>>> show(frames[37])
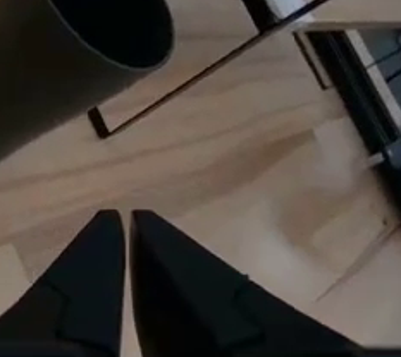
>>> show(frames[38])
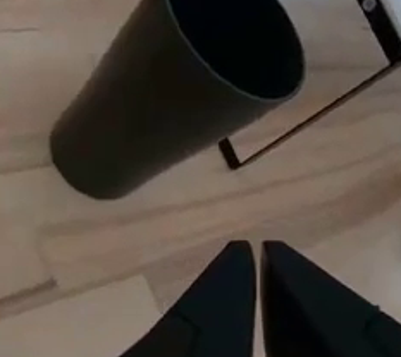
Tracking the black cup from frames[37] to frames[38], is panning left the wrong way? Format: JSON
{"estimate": "yes"}
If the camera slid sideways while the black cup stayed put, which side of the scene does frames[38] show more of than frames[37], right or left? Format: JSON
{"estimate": "left"}
